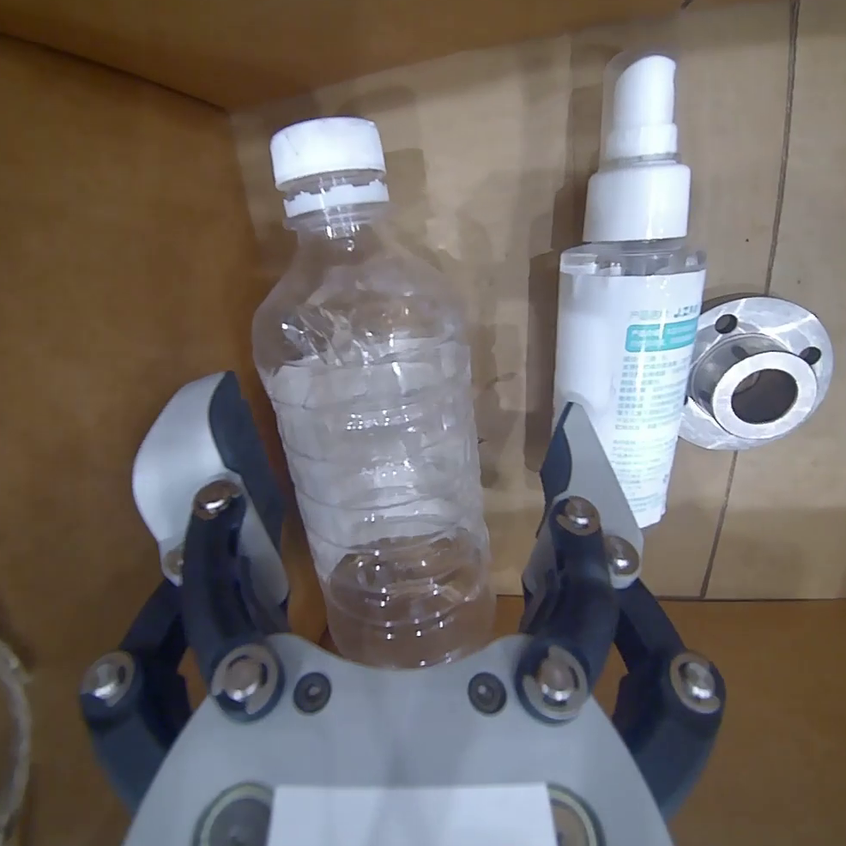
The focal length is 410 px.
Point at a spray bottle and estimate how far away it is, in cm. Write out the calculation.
Position in the image: (631, 287)
Edge pixels: (561, 278), (701, 298)
Span in the image = √((701 - 561)² + (298 - 278)²) = 141 px
True span ≈ 3.8 cm
Depth = focal length · true span / span in the image = 410 · 3.8 / 141 = 11.0 cm
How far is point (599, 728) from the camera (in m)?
0.053
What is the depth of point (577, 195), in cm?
13.0
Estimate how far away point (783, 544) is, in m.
0.160
